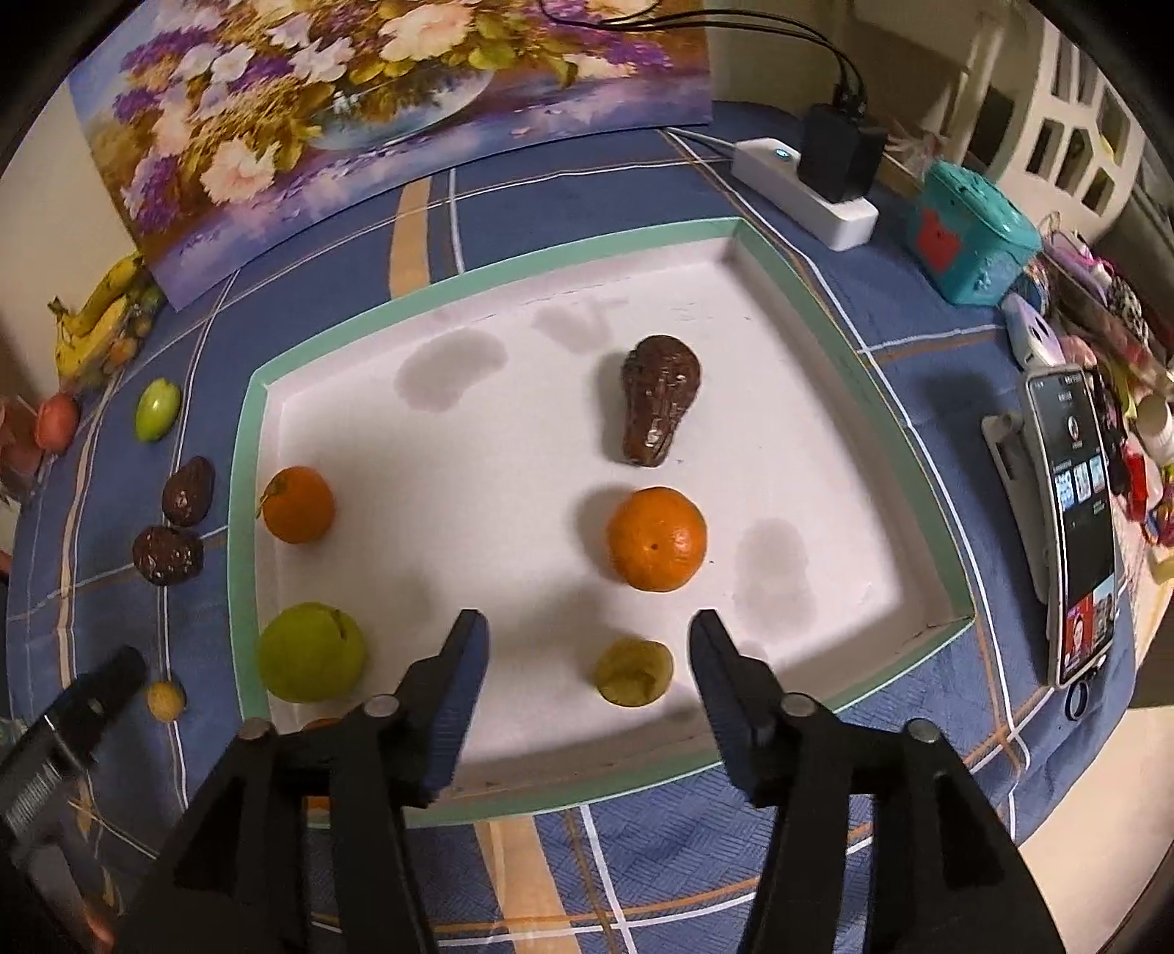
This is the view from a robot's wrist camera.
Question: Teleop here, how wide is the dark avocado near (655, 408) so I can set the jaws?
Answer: ~2.7 centimeters

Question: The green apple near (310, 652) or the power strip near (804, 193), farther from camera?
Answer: the power strip

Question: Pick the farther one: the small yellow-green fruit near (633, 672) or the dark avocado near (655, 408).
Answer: the dark avocado

